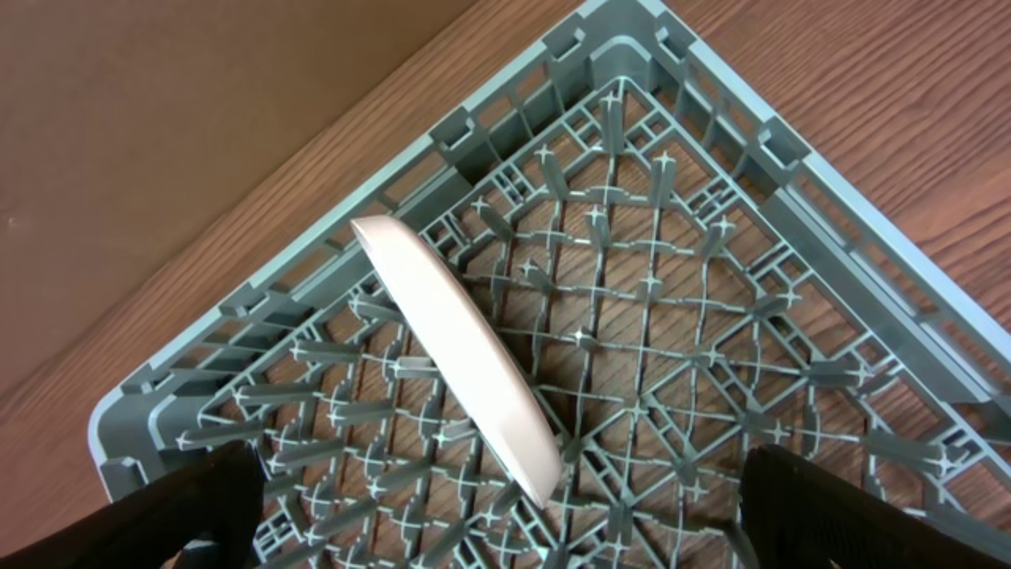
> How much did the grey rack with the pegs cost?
Can't tell from the photo
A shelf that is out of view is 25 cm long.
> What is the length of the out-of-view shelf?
25 cm
> The pale pink plate at (458, 356), length end to end? No need to be exact. Spell it out.
fifteen centimetres
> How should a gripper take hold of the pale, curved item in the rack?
Pinch its edge gently and lift
> Could you tell me the width of the pale pink plate at (458, 356)? No need to be exact. Spell it out.
three centimetres
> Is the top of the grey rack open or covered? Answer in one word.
Open
